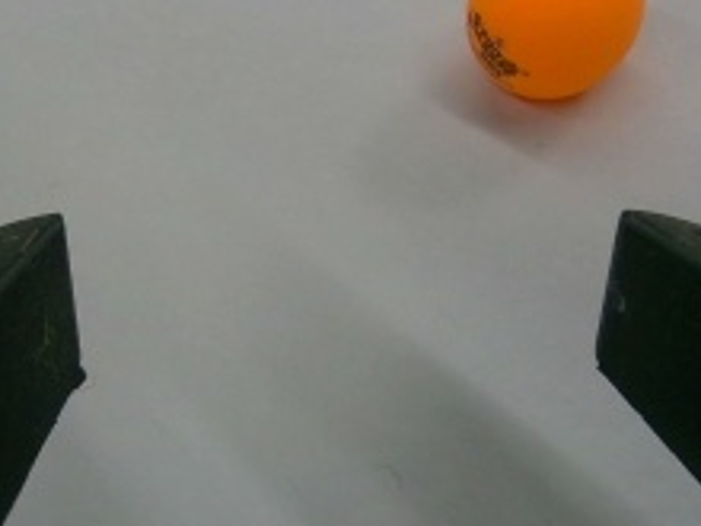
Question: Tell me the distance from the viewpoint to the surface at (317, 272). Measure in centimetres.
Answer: 16.2 centimetres

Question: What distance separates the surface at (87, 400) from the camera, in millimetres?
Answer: 152 millimetres

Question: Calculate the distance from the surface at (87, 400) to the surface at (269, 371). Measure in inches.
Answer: 1.7 inches

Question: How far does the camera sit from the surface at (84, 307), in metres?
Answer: 0.166 metres

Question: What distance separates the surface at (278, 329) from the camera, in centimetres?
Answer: 15.6 centimetres

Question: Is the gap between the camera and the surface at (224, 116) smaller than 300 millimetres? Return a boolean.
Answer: true

